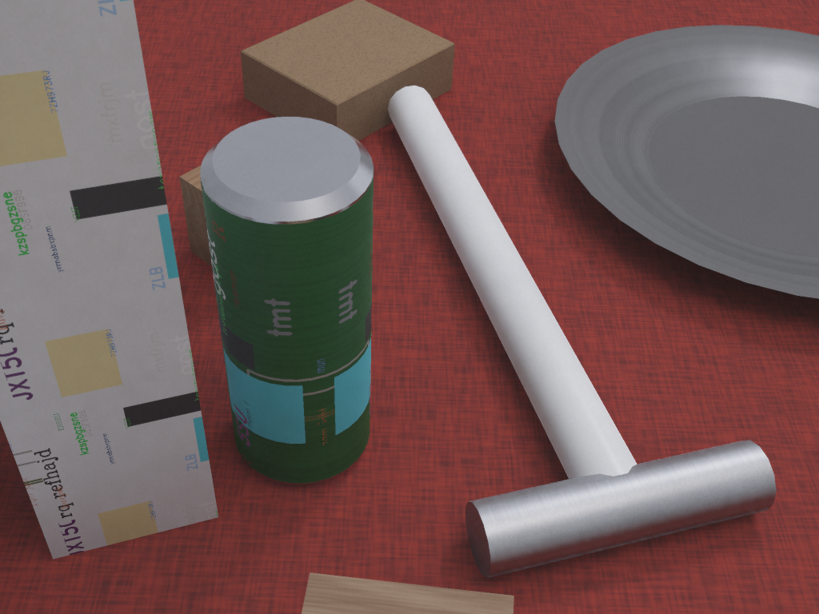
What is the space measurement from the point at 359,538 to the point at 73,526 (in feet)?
0.327

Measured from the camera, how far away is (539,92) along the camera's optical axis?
1.936 ft

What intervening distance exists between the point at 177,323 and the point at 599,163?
0.285 m

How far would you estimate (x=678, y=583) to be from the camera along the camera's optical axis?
35.3 centimetres

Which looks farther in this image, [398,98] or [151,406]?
[398,98]

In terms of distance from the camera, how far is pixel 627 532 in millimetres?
348

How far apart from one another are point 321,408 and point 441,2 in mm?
406

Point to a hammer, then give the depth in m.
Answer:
(563, 399), 0.382 m

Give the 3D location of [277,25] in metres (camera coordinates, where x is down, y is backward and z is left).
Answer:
(-0.181, -0.638, 0.085)

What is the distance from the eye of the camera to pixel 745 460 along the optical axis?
0.361 m

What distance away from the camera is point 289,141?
1.014ft

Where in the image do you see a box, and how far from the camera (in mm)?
[345, 67], 542 mm

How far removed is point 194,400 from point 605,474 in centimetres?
14.7

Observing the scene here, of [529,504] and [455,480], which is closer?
[529,504]

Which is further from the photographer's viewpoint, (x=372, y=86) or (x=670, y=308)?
(x=372, y=86)

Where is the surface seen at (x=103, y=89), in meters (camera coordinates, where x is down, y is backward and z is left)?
(-0.052, -0.238, 0.073)

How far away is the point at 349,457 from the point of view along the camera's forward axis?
375 mm

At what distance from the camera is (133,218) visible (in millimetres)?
265

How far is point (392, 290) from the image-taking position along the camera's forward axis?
45.9 cm
